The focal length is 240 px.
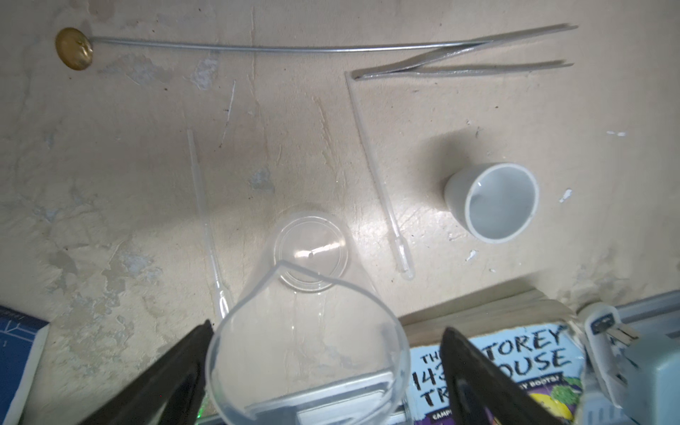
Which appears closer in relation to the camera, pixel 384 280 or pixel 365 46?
pixel 365 46

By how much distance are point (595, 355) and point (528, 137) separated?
0.19 m

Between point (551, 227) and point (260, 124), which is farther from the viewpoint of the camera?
point (551, 227)

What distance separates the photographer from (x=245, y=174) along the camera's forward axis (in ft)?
0.53

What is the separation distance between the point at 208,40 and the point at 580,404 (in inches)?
13.83

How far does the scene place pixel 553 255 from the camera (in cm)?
19.2

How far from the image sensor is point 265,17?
0.14m

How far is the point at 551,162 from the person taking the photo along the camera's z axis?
17.2 centimetres

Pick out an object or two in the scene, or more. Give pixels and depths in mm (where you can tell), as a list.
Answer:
- long brass-tipped rod (258, 48): 143 mm
- clear round flask (309, 367)

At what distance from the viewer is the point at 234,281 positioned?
18.1cm

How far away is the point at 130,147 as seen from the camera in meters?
0.15

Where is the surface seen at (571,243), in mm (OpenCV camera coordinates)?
(196, 29, 190)

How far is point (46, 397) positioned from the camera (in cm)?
19.8

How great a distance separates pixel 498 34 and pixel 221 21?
0.559ft

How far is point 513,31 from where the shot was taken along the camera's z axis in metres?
0.15

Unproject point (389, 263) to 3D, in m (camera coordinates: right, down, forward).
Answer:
(0.049, 0.042, 0.185)

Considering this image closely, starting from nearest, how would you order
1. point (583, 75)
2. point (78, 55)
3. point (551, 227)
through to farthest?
1. point (78, 55)
2. point (583, 75)
3. point (551, 227)

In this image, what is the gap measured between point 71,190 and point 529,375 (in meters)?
0.35
